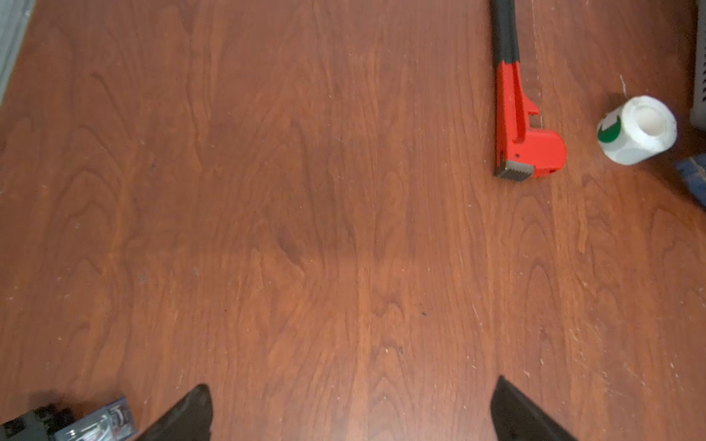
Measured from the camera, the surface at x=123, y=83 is 27.7 centimetres away.
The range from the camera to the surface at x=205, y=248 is 24.4 centimetres.
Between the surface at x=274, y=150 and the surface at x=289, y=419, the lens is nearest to the surface at x=289, y=419.
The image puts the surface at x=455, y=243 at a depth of 26.0 centimetres.
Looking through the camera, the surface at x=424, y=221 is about 26.3 centimetres away.
